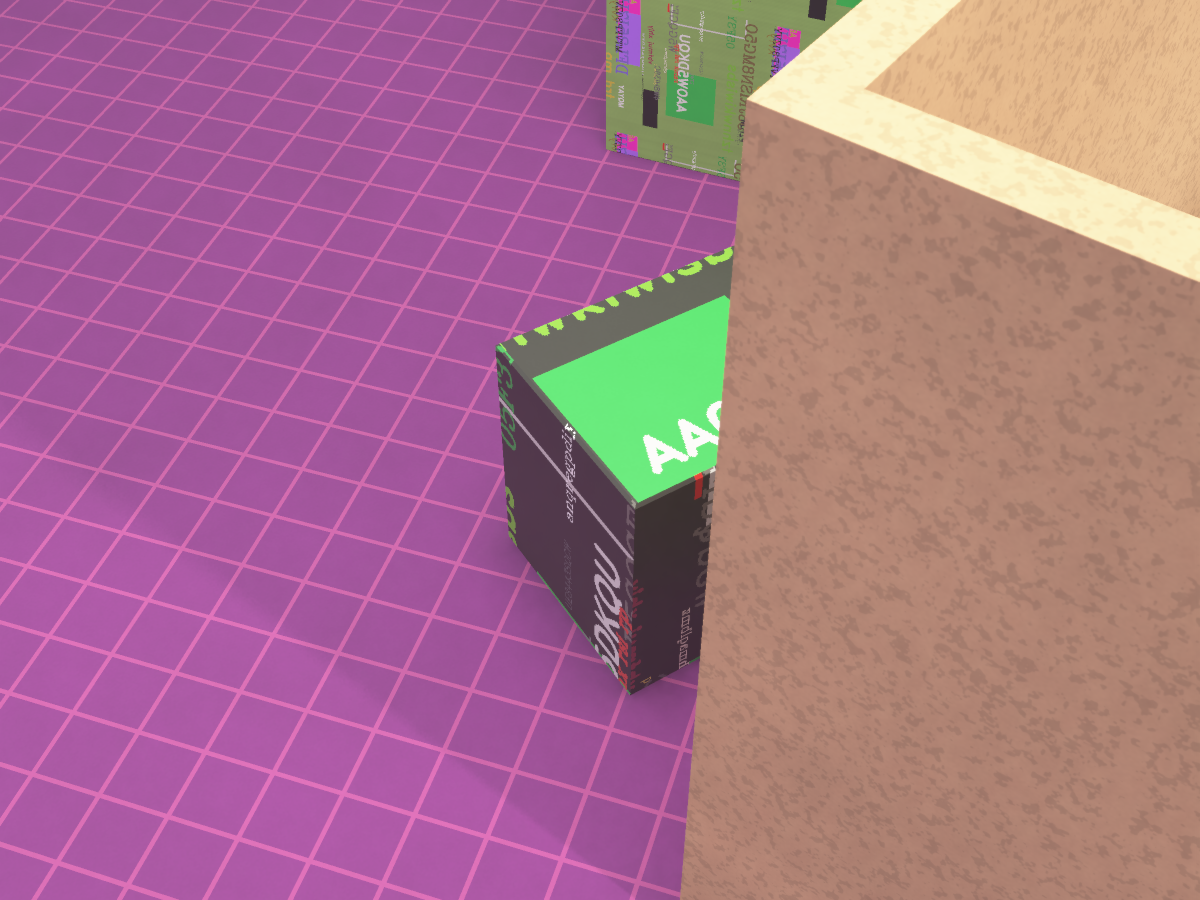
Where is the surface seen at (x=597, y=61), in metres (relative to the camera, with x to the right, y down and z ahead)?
(-0.001, -0.150, 0.577)

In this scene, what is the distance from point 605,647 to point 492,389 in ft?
0.351

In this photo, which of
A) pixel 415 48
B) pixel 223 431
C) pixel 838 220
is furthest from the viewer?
pixel 415 48

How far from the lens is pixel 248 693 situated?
380 mm

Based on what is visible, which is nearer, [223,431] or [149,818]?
[149,818]

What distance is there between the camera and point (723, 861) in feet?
0.989

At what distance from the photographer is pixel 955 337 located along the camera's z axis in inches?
7.02

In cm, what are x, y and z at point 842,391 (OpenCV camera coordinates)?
(3.2, -0.8, 19.6)

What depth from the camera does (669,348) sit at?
35.9 cm

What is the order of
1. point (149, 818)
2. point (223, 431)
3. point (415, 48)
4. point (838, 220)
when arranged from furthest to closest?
point (415, 48) > point (223, 431) > point (149, 818) > point (838, 220)

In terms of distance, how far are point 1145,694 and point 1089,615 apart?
0.045 feet

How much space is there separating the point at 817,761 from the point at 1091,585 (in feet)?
0.261

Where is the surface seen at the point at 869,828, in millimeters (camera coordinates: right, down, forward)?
(47, 66, 259)

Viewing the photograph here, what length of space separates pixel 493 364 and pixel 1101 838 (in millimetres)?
278

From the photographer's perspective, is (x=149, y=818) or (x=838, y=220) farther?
(x=149, y=818)

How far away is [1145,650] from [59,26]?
0.531 m

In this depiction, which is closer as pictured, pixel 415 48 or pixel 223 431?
pixel 223 431

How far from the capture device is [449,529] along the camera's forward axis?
1.368ft

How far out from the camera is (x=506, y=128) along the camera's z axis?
1.796ft

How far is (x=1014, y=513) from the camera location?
19.0 centimetres

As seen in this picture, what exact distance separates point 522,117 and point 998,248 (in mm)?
405

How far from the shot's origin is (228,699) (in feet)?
1.243

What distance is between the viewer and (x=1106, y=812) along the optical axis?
0.708 feet
